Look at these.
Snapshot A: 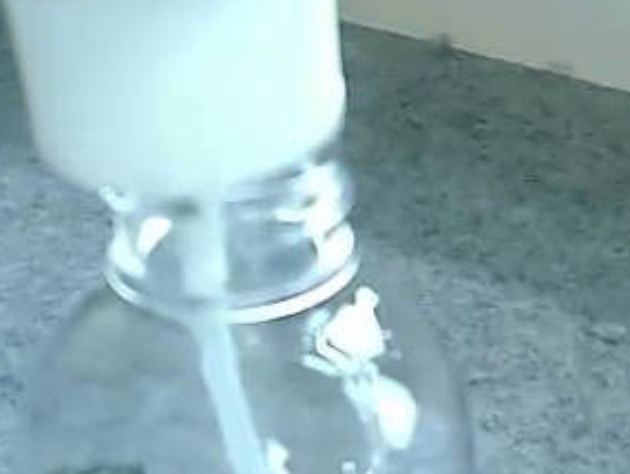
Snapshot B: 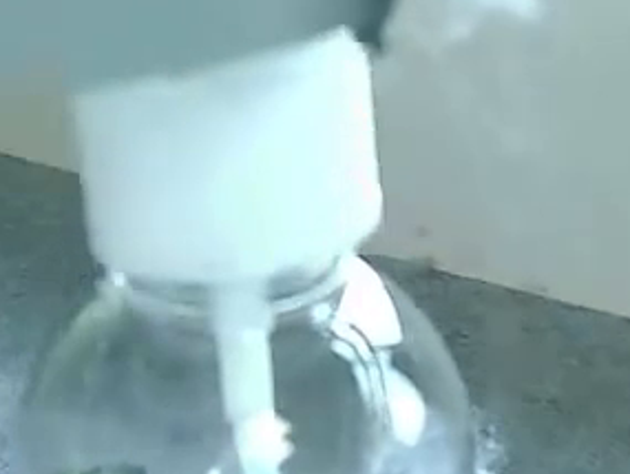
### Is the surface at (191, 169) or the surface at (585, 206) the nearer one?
That's the surface at (191, 169).

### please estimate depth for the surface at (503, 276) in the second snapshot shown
55.0 cm or so.

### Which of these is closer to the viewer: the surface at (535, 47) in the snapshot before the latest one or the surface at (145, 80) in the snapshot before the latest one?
The surface at (145, 80) in the snapshot before the latest one.

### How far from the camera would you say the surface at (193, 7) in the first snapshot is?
Approximately 6.5 cm.

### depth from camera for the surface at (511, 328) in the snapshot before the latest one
Roughly 34.9 cm.

